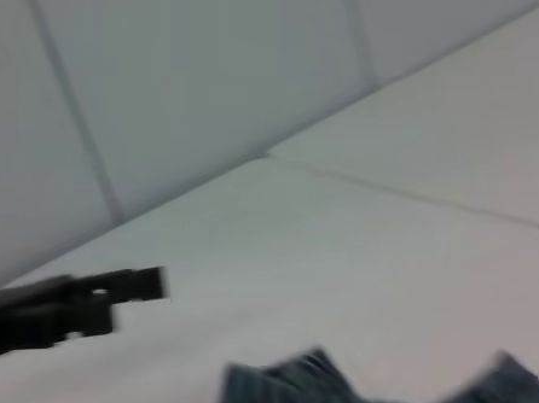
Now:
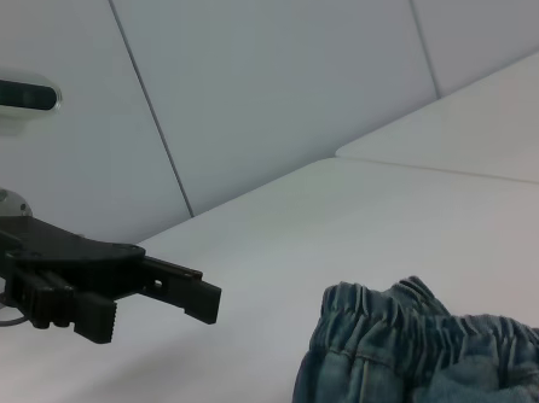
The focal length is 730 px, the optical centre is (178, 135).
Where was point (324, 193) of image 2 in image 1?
[253, 204]
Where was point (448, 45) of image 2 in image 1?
[383, 39]
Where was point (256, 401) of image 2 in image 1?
out of view
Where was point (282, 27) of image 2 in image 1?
[213, 24]
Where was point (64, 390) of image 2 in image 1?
out of view
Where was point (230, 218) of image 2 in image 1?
[158, 229]
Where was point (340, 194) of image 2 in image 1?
[268, 207]
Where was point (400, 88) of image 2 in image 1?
[334, 84]
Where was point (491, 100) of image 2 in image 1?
[422, 100]
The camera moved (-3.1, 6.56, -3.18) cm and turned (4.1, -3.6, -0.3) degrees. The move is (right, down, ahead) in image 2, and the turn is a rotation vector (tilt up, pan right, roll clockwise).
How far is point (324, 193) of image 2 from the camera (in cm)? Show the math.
Match in image 1: (253, 204)
Lens distortion: small
With the camera's turn undone = (253, 204) rotated by (-4.1, 3.6, 0.3) degrees = (300, 259)
Disparity in y = 259 - 193 = 66 px
Pixels from centre = 259 - 135 = 124 px
Depth = (focal length × move down - pixels from centre × move ahead) / disparity = (730 × 6.56 - 124 × (-3.18)) / 66 = (4788.8 - (-394.32)) / 66 = 5183.12 / 66 = 78.5 cm
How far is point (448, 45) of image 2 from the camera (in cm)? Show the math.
Match in image 1: (383, 39)
Lens distortion: small
With the camera's turn undone = (383, 39) rotated by (-4.1, 3.6, 0.3) degrees = (432, 92)
Disparity in y = 92 - 45 = 47 px
Pixels from centre = 92 - 135 = -43 px
Depth = (focal length × move down - pixels from centre × move ahead) / disparity = (730 × 6.56 - (-43) × (-3.18)) / 47 = (4788.8 - 136.74) / 47 = 4652.06 / 47 = 99.0 cm
